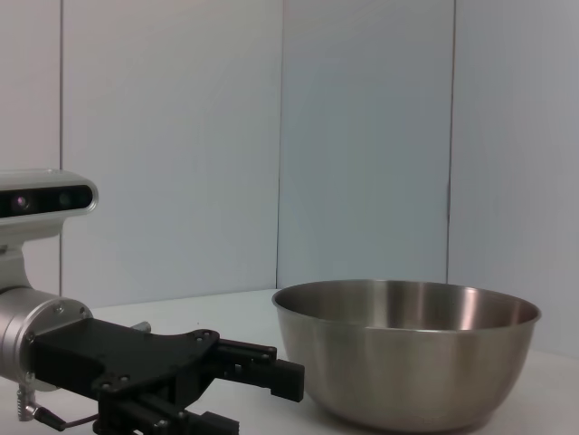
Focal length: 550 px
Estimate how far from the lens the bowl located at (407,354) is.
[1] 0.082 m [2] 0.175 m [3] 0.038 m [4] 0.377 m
4
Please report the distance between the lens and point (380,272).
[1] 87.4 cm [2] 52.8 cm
1
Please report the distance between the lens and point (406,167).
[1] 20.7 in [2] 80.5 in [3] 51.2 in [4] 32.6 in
4
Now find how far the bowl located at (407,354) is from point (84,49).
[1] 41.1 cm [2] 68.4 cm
2
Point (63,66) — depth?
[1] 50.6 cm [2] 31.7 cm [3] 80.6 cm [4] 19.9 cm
3
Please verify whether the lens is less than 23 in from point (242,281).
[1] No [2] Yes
1
